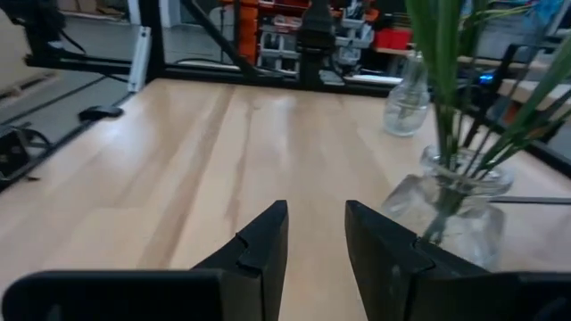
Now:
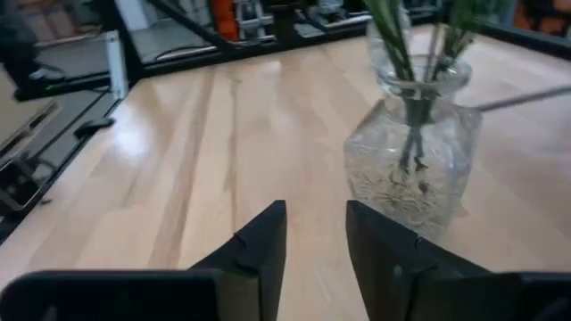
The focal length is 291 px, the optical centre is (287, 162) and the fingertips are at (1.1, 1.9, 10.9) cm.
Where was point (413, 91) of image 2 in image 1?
[452, 180]
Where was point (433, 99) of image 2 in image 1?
[469, 194]
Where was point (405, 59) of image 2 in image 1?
[453, 149]
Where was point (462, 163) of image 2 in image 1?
[486, 261]
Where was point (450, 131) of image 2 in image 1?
[478, 228]
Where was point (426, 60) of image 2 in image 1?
[471, 155]
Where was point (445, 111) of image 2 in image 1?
[478, 208]
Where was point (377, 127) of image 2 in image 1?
[407, 202]
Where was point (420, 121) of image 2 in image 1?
[451, 210]
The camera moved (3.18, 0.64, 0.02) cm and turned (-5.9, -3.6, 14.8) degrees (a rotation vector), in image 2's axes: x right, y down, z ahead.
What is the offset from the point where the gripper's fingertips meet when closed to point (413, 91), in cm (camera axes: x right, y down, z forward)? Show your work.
Same point in image 1: (452, 180)
Lens distortion: small
Corrected for the turn = (452, 180) rotated by (5.9, 3.6, -14.8) degrees = (473, 103)
Shift in x = 473 - 413 = 60 px
Pixels from centre = 473 - 287 = 186 px
Depth = (focal length * move right - pixels from centre * move ahead) / shift = (291 * 3.18 - 186 * 0.02) / 60 = (925.38 - 3.72) / 60 = 921.66 / 60 = 15.4 cm
Right of the camera = (x - centre x) * depth / focal length = (413 - 287) * 15.4 / 291 = 6.7 cm
Down from the camera = (y - centre y) * depth / focal length = (91 - 162) * 15.4 / 291 = -3.8 cm
From the fingertips = (right, down, depth) - fingertips = (6.7, -3.8, 15.4) - (1.1, 1.9, 10.9) = (5.6, -5.7, 4.5) cm
Is that point where the fingertips would close? no
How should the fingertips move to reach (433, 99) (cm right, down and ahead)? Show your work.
Same point in image 1: (469, 194)
Lens distortion: small
Corrected for the turn = (469, 194) rotated by (5.9, 3.6, -14.8) degrees = (494, 113)
Shift in x = 494 - 433 = 61 px
Pixels from centre = 494 - 287 = 207 px
Depth = (focal length * move right - pixels from centre * move ahead) / shift = (291 * 3.18 - 207 * 0.02) / 61 = (925.38 - 4.14) / 61 = 921.24 / 61 = 15.1 cm
Right of the camera = (x - centre x) * depth / focal length = (433 - 287) * 15.1 / 291 = 7.6 cm
Down from the camera = (y - centre y) * depth / focal length = (99 - 162) * 15.1 / 291 = -3.3 cm
From the fingertips = (right, down, depth) - fingertips = (7.6, -3.3, 15.1) - (1.1, 1.9, 10.9) = (6.5, -5.2, 4.2) cm
Is that point where the fingertips would close? no
